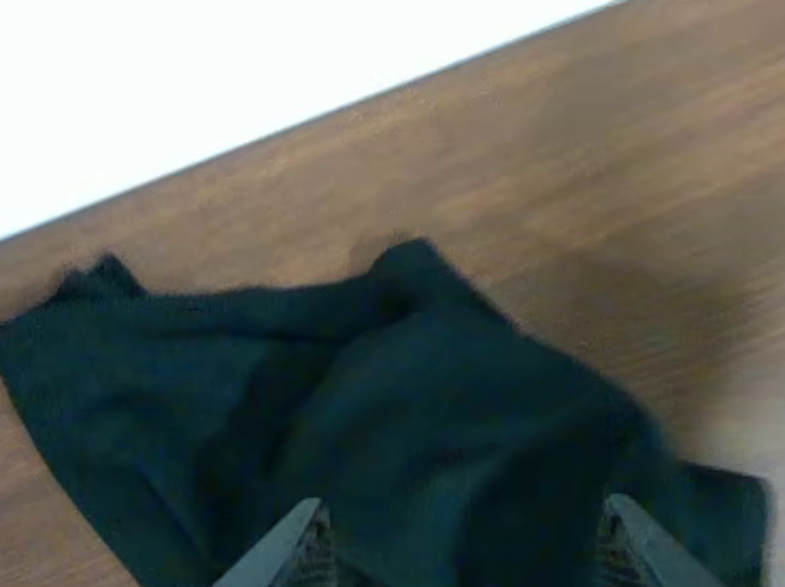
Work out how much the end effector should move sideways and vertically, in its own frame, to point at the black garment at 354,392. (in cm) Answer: 5.8 centimetres left and 12.6 centimetres down
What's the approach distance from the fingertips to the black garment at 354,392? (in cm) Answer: 21.6 centimetres
